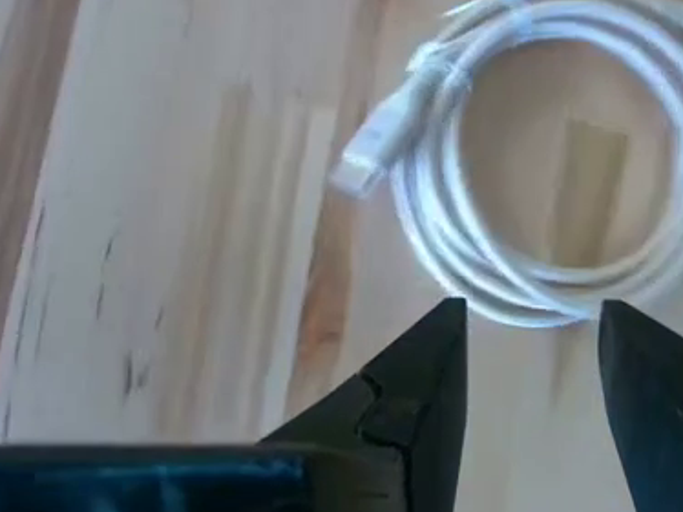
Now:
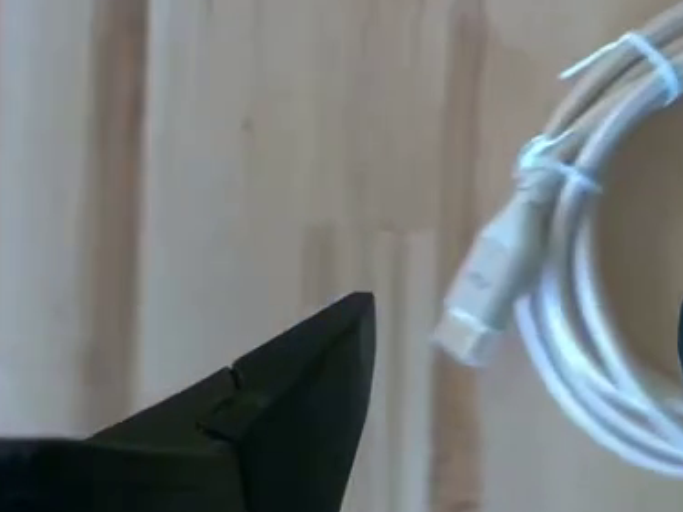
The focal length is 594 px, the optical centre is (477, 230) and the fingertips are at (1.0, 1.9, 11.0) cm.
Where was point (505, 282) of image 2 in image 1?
[395, 137]
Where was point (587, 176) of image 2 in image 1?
[462, 74]
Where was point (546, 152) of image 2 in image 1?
[435, 53]
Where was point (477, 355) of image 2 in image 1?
[365, 189]
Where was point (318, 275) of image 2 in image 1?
[232, 126]
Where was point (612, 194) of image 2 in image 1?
[474, 103]
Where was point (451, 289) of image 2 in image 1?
[351, 140]
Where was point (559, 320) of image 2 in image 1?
[428, 181]
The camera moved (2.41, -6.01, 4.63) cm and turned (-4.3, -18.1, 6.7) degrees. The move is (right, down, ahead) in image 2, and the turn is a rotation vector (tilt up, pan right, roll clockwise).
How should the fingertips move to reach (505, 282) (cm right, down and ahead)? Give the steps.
In image 1: (395, 137)
Lens distortion: small
Corrected for the turn = (395, 137) rotated by (4.3, 18.1, -6.7) degrees = (571, 89)
Disparity in y = 89 - 282 = -193 px
Pixels from centre = 89 - 230 = -141 px
Depth = (focal length * move down - pixels from centre * move ahead) / disparity = (594 * (-6.01) - (-141) * 4.63) / (-193) = (-3569.94 - (-652.83)) / (-193) = -2917.11 / (-193) = 15.1 cm
Right of the camera = (x - centre x) * depth / focal length = (505 - 477) * 15.1 / 594 = 0.7 cm
Down from the camera = (y - centre y) * depth / focal length = (282 - 230) * 15.1 / 594 = 1.3 cm
Offset = (right, down, depth) - fingertips = (0.7, 1.3, 15.1) - (1.0, 1.9, 11.0) = (-0.3, -0.6, 4.1) cm
Between the fingers? no
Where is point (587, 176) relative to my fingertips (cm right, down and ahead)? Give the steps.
In image 1: (462, 74)
Lens distortion: small
Corrected for the turn = (462, 74) rotated by (4.3, 18.1, -6.7) degrees = (634, 10)
Disparity in y = 10 - 176 = -166 px
Pixels from centre = 10 - 230 = -220 px
Depth = (focal length * move down - pixels from centre * move ahead) / disparity = (594 * (-6.01) - (-220) * 4.63) / (-166) = (-3569.94 - (-1018.6)) / (-166) = -2551.34 / (-166) = 15.4 cm
Right of the camera = (x - centre x) * depth / focal length = (587 - 477) * 15.4 / 594 = 2.9 cm
Down from the camera = (y - centre y) * depth / focal length = (176 - 230) * 15.4 / 594 = -1.4 cm
Offset = (right, down, depth) - fingertips = (2.9, -1.4, 15.4) - (1.0, 1.9, 11.0) = (1.9, -3.3, 4.4) cm
Between the fingers? no
